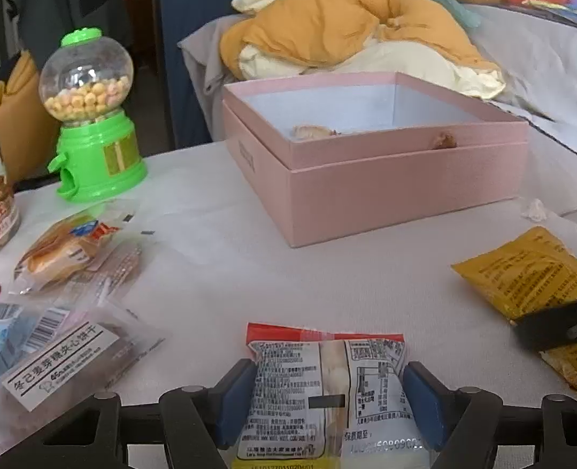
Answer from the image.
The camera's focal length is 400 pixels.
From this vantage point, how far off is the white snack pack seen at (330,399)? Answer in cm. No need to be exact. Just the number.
13
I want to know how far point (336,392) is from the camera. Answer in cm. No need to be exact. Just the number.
13
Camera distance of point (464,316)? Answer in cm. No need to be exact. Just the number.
19
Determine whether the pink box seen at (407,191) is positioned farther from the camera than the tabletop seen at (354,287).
yes
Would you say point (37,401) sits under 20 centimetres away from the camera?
yes
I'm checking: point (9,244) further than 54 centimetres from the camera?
no
